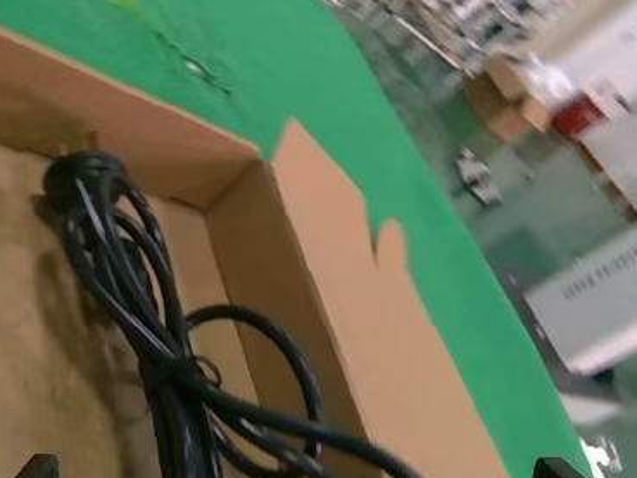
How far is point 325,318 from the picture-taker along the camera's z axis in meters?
0.327

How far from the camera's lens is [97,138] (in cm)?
31.7

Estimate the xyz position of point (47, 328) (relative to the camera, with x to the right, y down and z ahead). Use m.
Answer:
(-0.107, 0.036, 0.261)

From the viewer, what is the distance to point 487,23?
559.0 cm

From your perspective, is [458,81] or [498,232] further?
[458,81]

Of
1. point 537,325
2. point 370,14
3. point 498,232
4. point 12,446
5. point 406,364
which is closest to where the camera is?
point 12,446

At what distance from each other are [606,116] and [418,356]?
22.398 feet

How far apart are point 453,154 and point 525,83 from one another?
5.010 feet

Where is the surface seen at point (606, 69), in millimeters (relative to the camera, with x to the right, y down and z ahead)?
(2738, -1626, 6654)

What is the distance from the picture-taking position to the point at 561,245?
4.573 m

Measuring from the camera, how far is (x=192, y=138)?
13.53 inches

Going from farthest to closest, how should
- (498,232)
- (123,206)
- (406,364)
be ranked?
1. (498,232)
2. (406,364)
3. (123,206)

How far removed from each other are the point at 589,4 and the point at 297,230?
263.33 inches

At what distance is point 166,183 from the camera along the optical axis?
1.184 feet

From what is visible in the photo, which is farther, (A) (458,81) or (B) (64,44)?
(A) (458,81)

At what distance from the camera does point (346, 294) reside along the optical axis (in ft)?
1.282

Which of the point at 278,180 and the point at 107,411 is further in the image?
the point at 278,180

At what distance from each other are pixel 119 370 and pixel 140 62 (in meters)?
0.240

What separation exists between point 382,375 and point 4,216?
233 mm

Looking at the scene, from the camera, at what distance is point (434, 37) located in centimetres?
542.5

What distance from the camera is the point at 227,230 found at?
0.378 m

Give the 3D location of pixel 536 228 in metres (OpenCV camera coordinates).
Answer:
(1.342, -0.072, 4.376)

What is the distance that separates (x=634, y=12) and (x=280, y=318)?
695.8 cm
